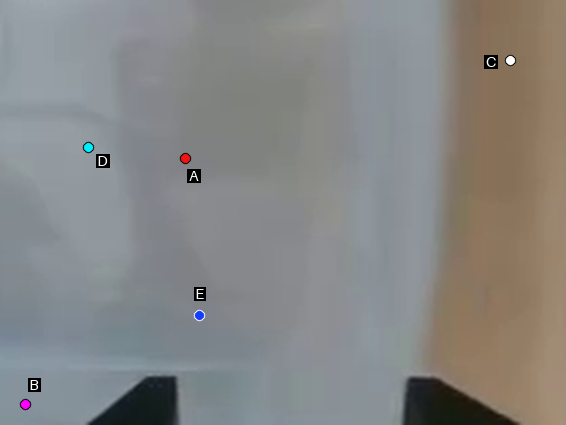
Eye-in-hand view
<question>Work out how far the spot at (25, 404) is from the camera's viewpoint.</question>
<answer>Approximately 27.3 centimetres.</answer>
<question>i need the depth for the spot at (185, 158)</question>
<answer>The spot at (185, 158) sits about 26.4 centimetres away.</answer>
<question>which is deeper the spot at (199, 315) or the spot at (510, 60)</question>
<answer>The spot at (199, 315) is further.</answer>
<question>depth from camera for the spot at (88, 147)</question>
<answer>It's about 26.3 centimetres away.</answer>
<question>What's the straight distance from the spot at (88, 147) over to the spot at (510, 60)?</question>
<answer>Estimated: 12.3 centimetres.</answer>
